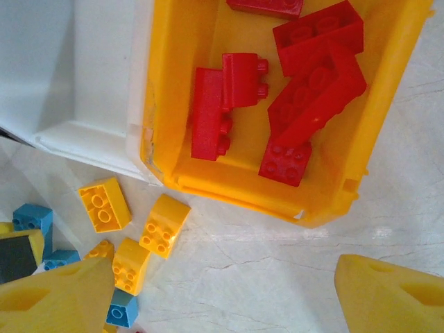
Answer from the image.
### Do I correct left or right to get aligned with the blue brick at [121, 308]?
left

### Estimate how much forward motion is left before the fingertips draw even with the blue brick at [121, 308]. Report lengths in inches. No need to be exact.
5

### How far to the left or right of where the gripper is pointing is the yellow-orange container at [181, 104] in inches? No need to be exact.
left by 1

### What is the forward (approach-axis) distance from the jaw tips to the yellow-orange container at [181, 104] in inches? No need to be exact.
4

